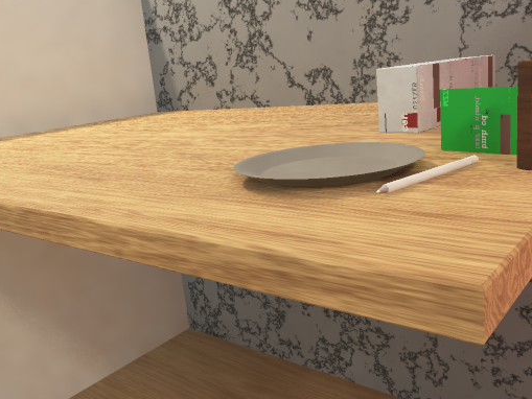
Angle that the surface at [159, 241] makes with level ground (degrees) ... 90
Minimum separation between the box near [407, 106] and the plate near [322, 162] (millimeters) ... 157
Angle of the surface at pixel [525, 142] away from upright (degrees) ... 0
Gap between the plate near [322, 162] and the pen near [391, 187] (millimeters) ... 11
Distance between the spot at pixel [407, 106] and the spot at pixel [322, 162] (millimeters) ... 224
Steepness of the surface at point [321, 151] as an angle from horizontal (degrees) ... 26
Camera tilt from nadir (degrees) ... 76
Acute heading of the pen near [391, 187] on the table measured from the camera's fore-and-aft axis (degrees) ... 53
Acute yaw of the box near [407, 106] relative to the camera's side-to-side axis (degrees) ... 45
